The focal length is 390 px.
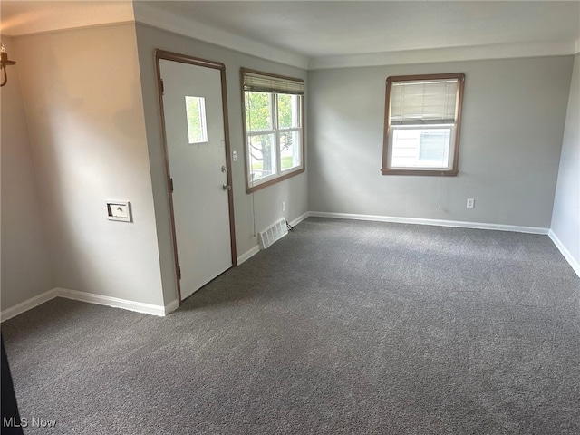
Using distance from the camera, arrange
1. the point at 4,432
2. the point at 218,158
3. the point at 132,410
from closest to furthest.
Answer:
the point at 4,432, the point at 132,410, the point at 218,158

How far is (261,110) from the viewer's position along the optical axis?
4.41 metres

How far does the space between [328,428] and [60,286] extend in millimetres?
2739

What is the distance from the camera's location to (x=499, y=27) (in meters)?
3.51

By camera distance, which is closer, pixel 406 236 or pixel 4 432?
pixel 4 432

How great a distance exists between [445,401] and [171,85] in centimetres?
279

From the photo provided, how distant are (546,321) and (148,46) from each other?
11.6 feet

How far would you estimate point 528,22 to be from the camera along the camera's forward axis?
329 cm

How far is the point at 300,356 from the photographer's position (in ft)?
8.32

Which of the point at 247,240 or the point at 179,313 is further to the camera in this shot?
the point at 247,240

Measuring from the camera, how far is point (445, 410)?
2061 mm

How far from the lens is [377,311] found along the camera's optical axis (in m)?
3.10

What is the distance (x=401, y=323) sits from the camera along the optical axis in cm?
292

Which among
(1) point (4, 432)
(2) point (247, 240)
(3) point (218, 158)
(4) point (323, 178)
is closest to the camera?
(1) point (4, 432)

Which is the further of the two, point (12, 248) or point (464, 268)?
point (464, 268)

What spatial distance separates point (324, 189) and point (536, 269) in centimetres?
297

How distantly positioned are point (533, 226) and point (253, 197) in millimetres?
3638

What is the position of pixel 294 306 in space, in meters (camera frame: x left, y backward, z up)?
(-0.03, -3.20, -0.74)

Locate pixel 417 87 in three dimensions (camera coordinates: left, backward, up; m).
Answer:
(-1.68, -5.11, 1.72)

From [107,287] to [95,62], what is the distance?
1.77 meters

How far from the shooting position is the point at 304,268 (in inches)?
157

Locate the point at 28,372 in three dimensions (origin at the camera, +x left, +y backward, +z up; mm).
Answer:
(1631, -2416, -964)

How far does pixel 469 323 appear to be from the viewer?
9.52 ft
